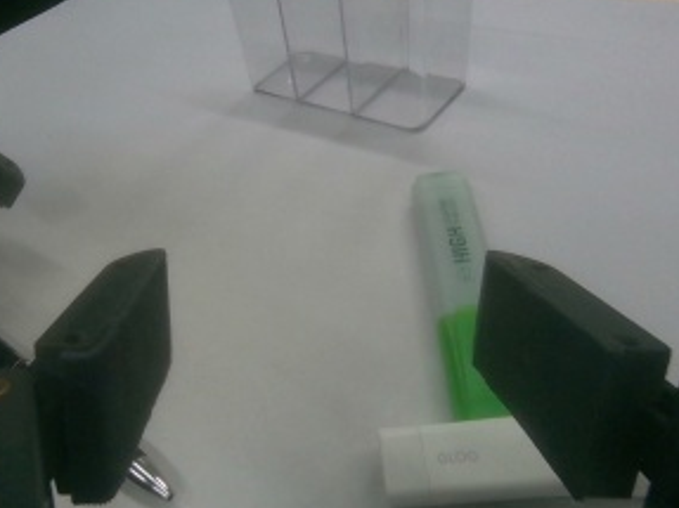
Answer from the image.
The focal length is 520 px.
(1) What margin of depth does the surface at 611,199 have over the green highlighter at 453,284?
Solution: roughly 42 mm
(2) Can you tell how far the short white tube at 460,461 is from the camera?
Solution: roughly 143 mm
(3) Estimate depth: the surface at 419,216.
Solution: roughly 235 mm
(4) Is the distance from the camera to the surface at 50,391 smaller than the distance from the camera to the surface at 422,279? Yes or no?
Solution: yes
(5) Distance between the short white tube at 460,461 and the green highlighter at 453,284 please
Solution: roughly 69 mm
